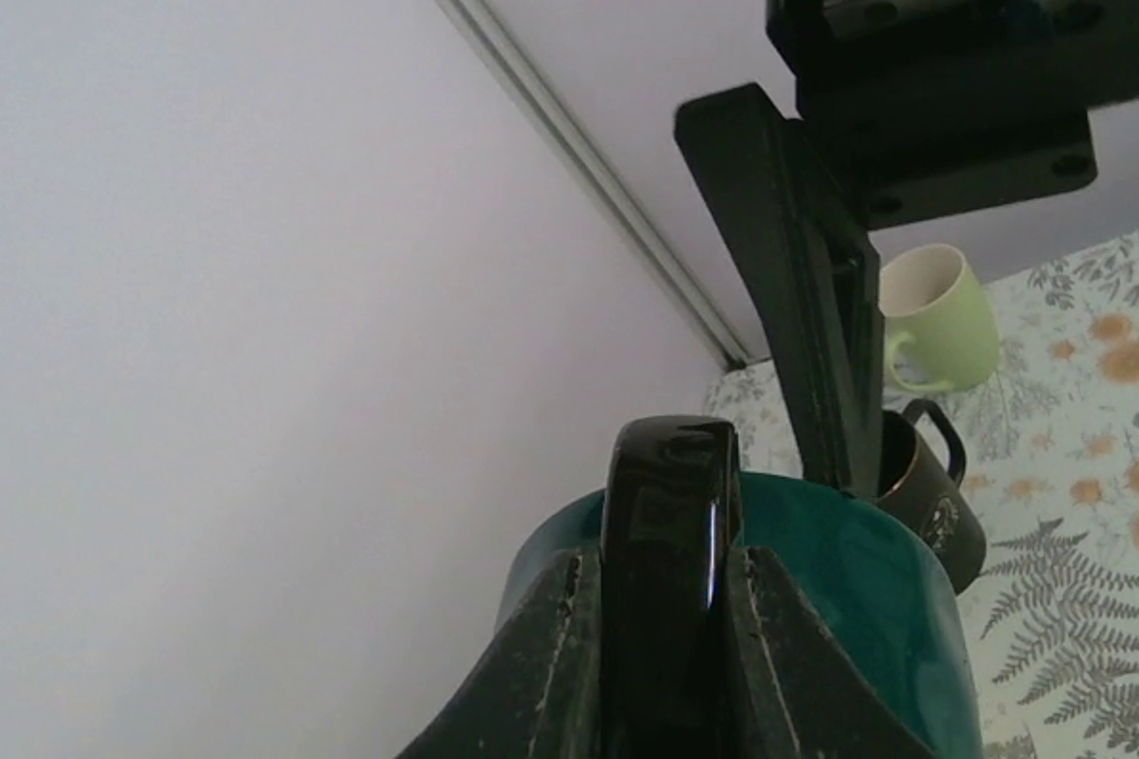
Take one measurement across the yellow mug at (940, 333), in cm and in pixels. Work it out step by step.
Actual span ~ 12.0 cm
Endpoints: (933, 245), (945, 391)
Span in the image = sqrt((945 - 933)**2 + (391 - 245)**2) = 146 px
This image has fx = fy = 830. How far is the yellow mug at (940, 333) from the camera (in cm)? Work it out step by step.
Distance from the camera = focal length * actual span / span in the image = 830 * 12.0 / 146 = 68.2 cm
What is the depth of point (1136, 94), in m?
0.167
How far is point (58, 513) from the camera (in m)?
0.375
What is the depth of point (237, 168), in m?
0.516
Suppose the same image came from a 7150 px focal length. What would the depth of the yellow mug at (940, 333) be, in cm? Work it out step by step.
Distance from the camera = focal length * actual span / span in the image = 7150 * 12.0 / 146 = 587.7 cm
